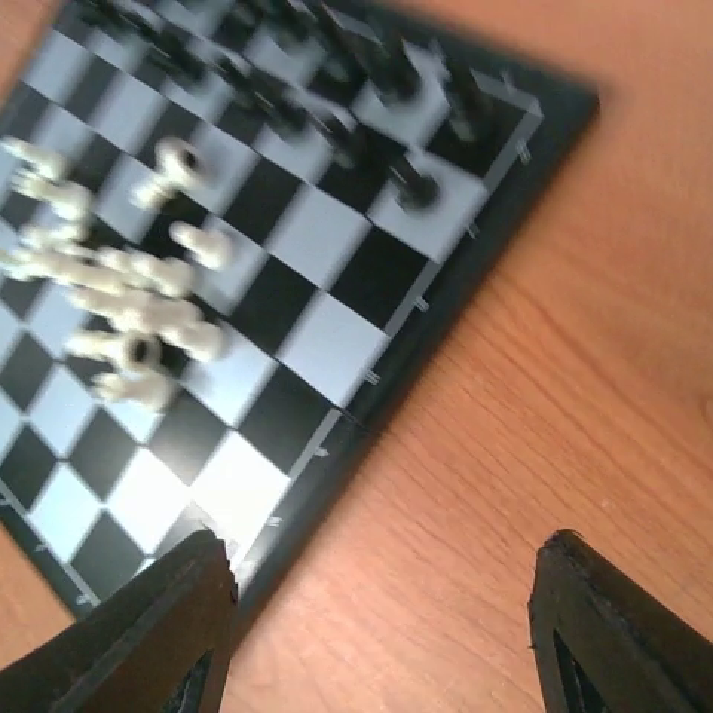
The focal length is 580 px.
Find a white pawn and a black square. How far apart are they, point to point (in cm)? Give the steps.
White pawn: at (177, 174), depth ≈ 25.2 cm
Black square: at (187, 434), depth ≈ 23.5 cm
Gap across the image ≈ 11.1 cm
Depth gap = 25.2 − 23.5 = 1.7 cm
Total distance = √(gap across the image² + depth gap²) = √(11.1² + 1.7²) = 11.2 cm
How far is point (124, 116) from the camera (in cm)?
27.6
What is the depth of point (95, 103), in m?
0.285
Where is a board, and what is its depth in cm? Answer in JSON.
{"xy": [339, 296], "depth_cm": 22.0}
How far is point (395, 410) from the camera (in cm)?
21.9
